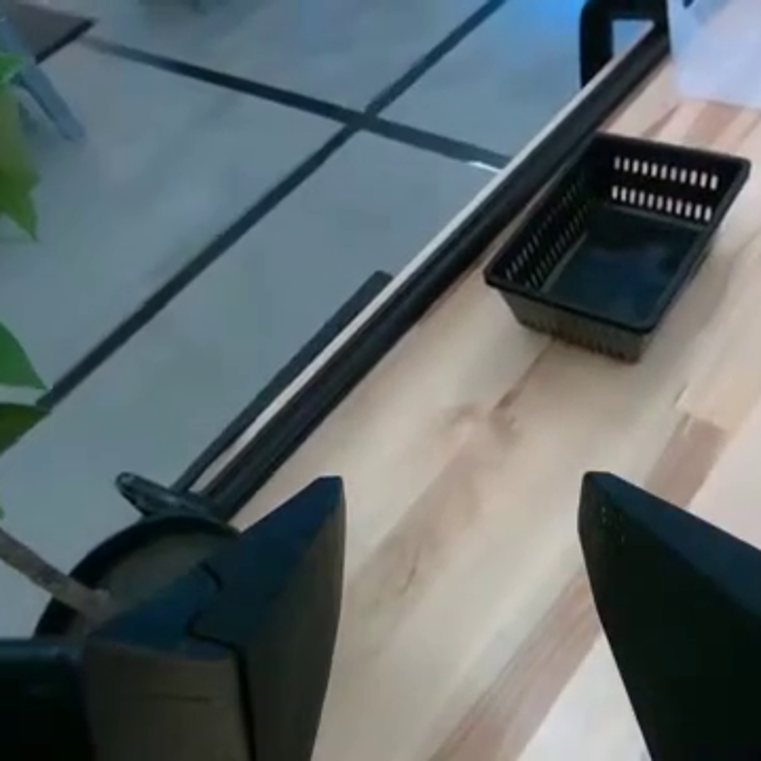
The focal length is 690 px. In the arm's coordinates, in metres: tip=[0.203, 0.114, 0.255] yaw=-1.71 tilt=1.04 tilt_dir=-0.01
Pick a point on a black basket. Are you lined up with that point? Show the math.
Black basket: at (590, 271)
Where the gripper would land, going straight down: below the picture
Error right in the picture ≈ 0.074 m
Error up in the picture ≈ 0.322 m
Picture right, in the arm's axes = (cos(yaw), sin(yaw)) = (cos(-1.71), sin(-1.71)) = (-0.139, -0.990)
Picture up, in the arm's axes = (-sin(yaw), cos(yaw)) = (0.990, -0.139)
Move = error right × picture right + error up × picture up = 0.074 × (-0.139, -0.990) + 0.322 × (0.990, -0.139) = (0.308, -0.118) m
Goal = tip + move = (0.203, 0.114) + (0.308, -0.118) = (0.511, -0.004) m
Length of the move = √(0.308² + (-0.118)²) = 0.330 m
Lined up (within 0.02 m)? 0.330 ≥ 0.02, so no
